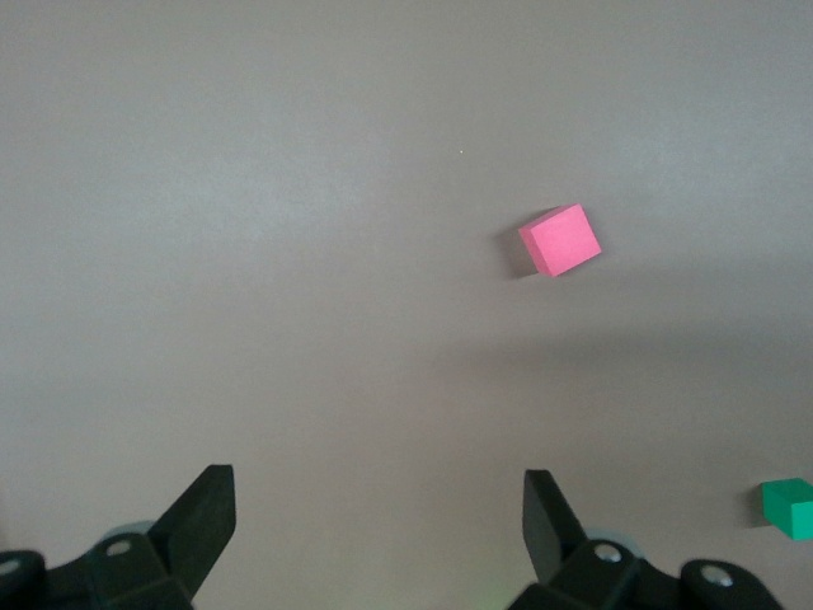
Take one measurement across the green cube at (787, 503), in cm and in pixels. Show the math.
Physical size ≈ 6.6 cm
Edge pixels: (787, 479), (787, 534)
Size in pixels = 534 − 479 = 55 px
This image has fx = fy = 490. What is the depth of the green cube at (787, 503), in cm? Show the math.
Distance from the camera = focal length × physical size / size in pixels = 490 × 6.6 / 55 = 58.8 cm
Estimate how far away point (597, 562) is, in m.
0.102
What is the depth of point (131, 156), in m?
0.579
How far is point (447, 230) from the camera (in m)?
0.590
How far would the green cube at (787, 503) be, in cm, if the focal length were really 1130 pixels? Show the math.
Distance from the camera = focal length × physical size / size in pixels = 1130 × 6.6 / 55 = 135.6 cm
